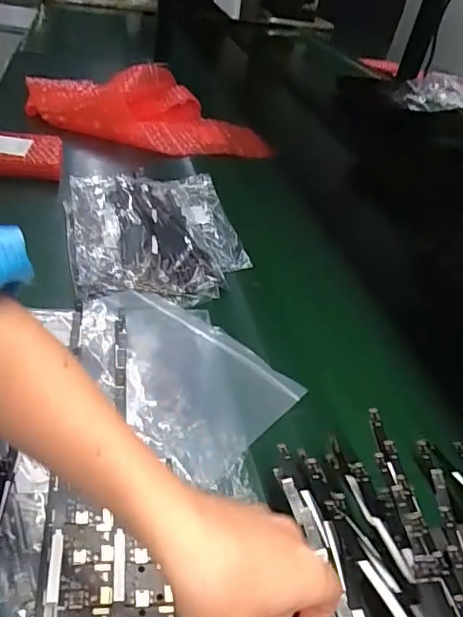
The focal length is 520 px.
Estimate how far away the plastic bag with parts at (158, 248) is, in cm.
62.4
